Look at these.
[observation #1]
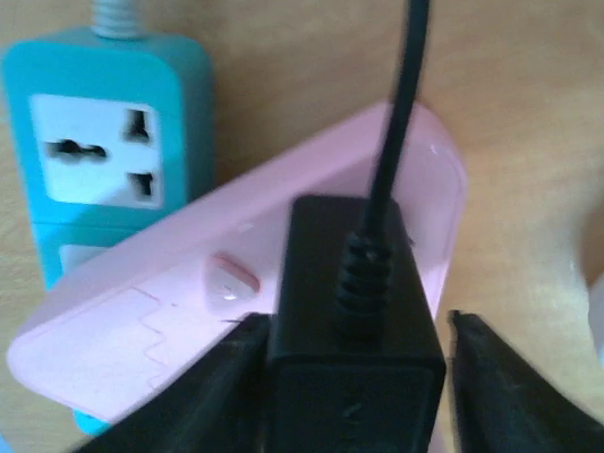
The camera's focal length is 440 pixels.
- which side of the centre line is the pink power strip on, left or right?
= left
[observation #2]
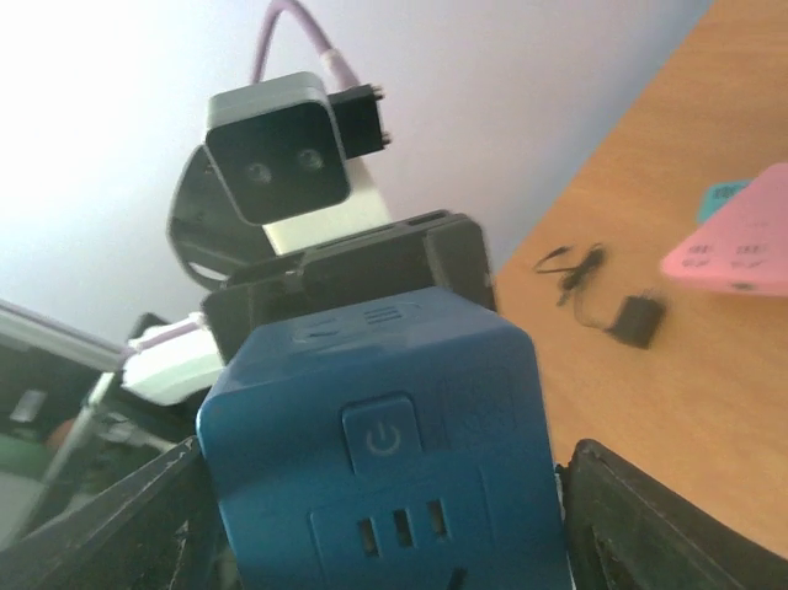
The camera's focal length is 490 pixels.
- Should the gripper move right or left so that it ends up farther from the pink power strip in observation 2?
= left
